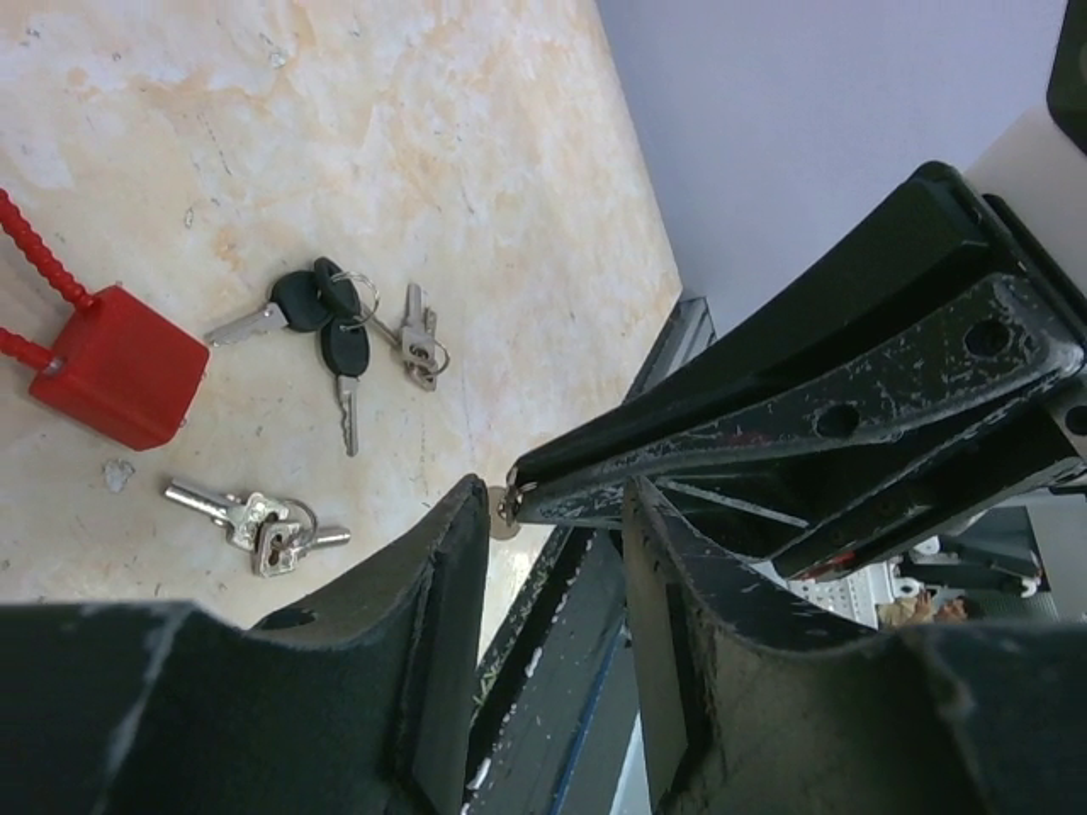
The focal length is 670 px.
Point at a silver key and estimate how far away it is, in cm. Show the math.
Location: (243, 517)
Edges: (172, 481), (260, 525)
Size in the image = sqrt((260 - 172)**2 + (525 - 481)**2) = 98 px
True size ~ 3.0 cm
Depth = focal length * true size / size in the image = 670 * 3.0 / 98 = 20.5 cm
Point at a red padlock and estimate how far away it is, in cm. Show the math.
Location: (123, 369)
Edges: (31, 385), (107, 287)
Size in the image = sqrt((107 - 31)**2 + (385 - 287)**2) = 124 px
True size ~ 3.0 cm
Depth = focal length * true size / size in the image = 670 * 3.0 / 124 = 16.2 cm
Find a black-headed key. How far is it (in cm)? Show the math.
Location: (345, 340)
Edges: (341, 317), (358, 438)
Size in the image = sqrt((358 - 341)**2 + (438 - 317)**2) = 122 px
True size ~ 4.8 cm
Depth = focal length * true size / size in the image = 670 * 4.8 / 122 = 26.4 cm
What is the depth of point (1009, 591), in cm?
124.9
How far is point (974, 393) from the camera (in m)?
0.131
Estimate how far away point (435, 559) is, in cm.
9.6
